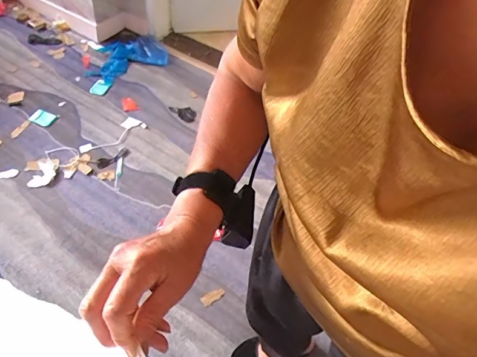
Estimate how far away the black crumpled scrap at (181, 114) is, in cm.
181.3
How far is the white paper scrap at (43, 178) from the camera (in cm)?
148.5
